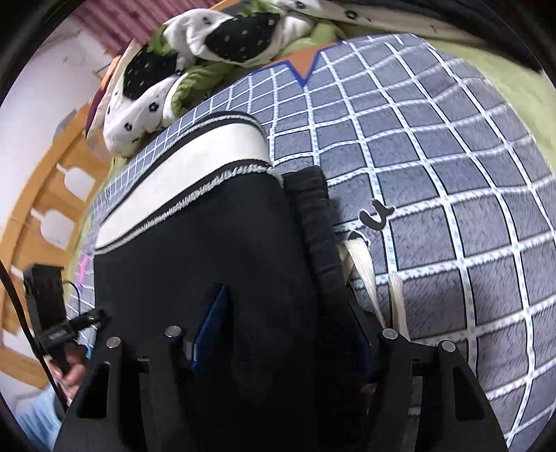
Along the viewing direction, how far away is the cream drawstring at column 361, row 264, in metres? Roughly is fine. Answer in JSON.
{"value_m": 0.11}
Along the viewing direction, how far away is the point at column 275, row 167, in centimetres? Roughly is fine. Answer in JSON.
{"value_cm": 19}
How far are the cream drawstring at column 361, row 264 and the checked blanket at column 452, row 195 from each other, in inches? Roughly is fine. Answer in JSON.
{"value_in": 3}
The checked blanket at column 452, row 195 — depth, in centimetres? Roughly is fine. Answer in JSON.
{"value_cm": 10}
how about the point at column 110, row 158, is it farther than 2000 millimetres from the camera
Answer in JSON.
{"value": false}
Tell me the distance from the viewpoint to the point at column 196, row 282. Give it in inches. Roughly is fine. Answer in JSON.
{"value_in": 5}
